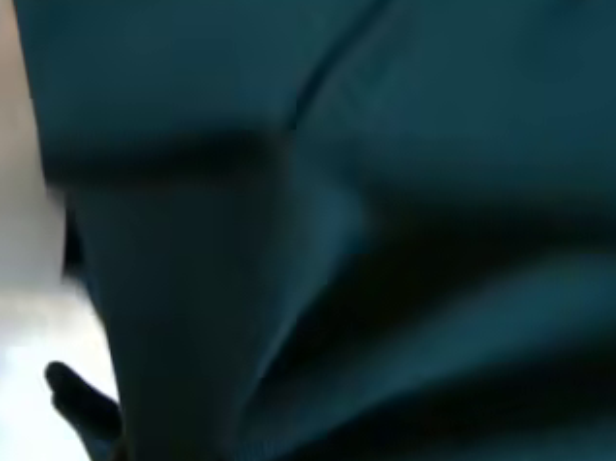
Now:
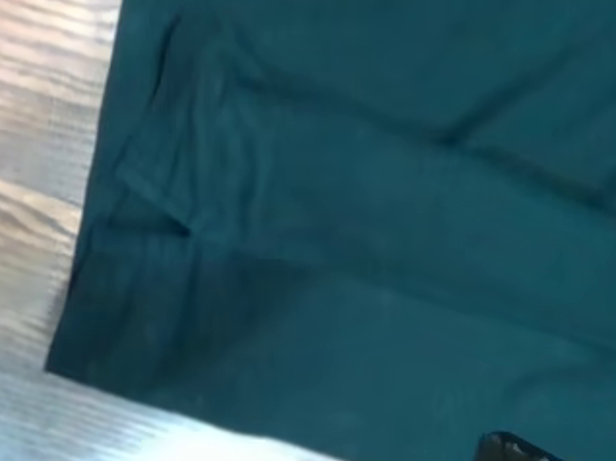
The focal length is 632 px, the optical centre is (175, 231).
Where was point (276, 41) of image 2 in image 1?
[128, 81]
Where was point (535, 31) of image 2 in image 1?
out of view
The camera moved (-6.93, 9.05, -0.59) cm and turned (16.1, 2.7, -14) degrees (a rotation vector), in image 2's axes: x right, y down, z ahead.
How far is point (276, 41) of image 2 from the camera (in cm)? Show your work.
Same point in image 1: (128, 81)
Lens distortion: small
With the camera's turn undone = (128, 81) rotated by (-16.1, -2.7, 14) degrees = (115, 249)
Shift in y = 249 − 41 = 208 px
Pixels from centre = 249 − 231 = 18 px
Depth = (focal length × move down − pixels from centre × move ahead) ÷ shift = (632 × 9.05 − 18 × (-0.59)) ÷ 208 = (5719.6 − (-10.62)) ÷ 208 = 5730.22 ÷ 208 = 27.5 cm
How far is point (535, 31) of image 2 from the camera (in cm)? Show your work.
Same point in image 1: out of view, so can't triangulate
Depth ≈ 28.1 cm
